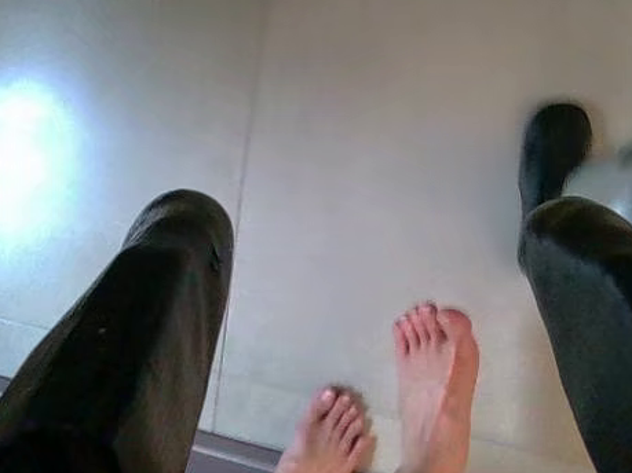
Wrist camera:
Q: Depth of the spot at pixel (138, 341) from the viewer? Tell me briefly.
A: About 62mm from the camera.
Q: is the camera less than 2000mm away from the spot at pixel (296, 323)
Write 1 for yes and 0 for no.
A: 1
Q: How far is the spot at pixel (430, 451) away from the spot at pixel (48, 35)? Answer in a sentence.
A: It's about 656mm.
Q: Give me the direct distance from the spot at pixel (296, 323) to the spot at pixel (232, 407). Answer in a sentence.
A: That's roughly 150mm.
